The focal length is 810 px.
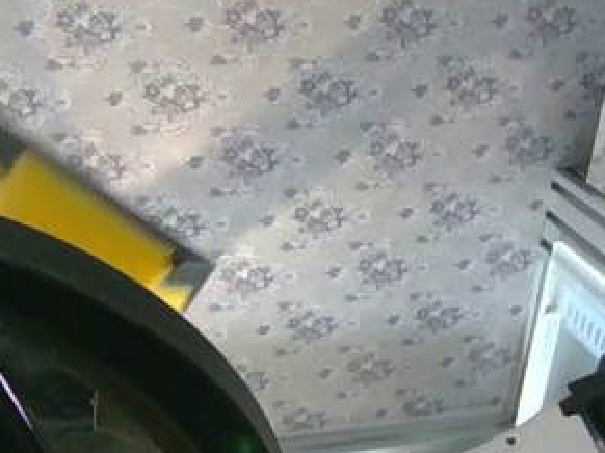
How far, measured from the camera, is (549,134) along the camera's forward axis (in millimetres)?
756

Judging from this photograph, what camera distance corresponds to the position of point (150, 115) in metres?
0.654

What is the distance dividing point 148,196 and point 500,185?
1.063 ft

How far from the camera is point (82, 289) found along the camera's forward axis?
2.69 inches

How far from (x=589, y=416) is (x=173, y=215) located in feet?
1.218

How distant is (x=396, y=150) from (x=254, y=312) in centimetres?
19.9

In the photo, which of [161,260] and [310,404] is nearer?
[161,260]

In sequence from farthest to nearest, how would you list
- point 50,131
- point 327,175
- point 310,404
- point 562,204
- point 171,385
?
point 310,404
point 562,204
point 327,175
point 50,131
point 171,385

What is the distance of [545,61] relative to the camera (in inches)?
28.46

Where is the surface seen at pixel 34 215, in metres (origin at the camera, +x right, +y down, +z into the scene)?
(-0.045, -0.002, 0.133)

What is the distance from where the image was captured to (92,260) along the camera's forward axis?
2.85 inches

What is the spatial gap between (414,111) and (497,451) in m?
0.321

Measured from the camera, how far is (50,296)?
68 mm

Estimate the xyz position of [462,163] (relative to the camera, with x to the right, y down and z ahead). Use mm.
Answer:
(143, -57, 745)

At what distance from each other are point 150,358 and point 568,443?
45.5 centimetres

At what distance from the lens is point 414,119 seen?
2.342ft

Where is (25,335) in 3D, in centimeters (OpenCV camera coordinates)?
(-2.4, 1.0, 7.0)

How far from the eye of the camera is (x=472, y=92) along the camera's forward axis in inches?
28.26

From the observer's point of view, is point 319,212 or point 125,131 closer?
point 125,131

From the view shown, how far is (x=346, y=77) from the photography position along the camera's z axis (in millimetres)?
681

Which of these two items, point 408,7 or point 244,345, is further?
point 244,345

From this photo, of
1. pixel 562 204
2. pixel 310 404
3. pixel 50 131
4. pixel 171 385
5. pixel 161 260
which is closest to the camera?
pixel 171 385

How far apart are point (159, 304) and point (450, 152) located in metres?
0.683
